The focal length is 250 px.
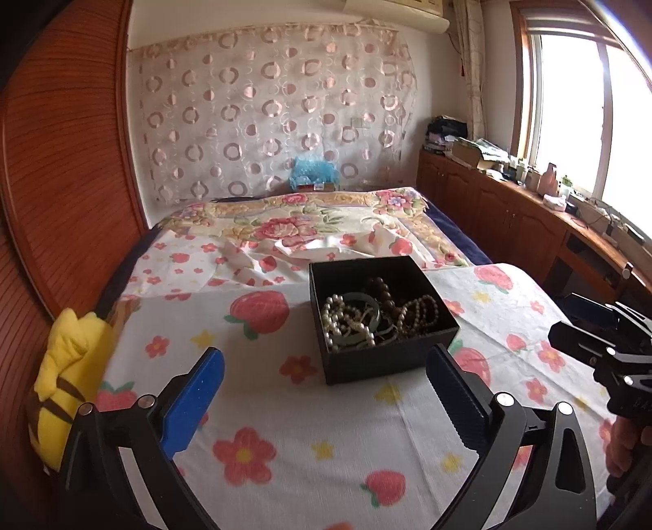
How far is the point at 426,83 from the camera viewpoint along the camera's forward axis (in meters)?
1.57

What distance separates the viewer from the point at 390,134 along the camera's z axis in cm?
181.5

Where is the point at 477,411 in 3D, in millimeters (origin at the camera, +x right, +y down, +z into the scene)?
(48, 42, 61)

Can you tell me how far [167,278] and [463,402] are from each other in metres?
0.83

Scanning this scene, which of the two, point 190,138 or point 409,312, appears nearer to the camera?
point 409,312

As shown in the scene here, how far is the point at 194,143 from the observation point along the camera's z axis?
156.7 centimetres

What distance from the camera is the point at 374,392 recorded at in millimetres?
218

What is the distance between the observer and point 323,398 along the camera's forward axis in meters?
0.21

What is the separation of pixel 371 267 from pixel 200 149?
6.386 ft

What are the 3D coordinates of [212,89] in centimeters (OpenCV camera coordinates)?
(-84.6, -141.1, 134.4)

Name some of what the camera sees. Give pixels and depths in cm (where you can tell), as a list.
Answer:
- black open box [368,363]: 20.9 cm
- white pearl strand [359,327]
- green bangle [377,312]
- yellow plush toy [67,383]
- rumpled floral blanket [293,228]: 108.6 cm

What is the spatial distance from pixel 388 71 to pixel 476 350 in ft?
7.10

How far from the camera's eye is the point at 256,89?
1433 mm

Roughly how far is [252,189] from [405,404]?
2.03 metres

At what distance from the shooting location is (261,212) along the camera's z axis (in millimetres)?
1224

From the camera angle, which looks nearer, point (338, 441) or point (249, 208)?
point (338, 441)

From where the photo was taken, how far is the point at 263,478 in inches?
5.86

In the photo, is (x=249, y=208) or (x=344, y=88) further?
(x=344, y=88)
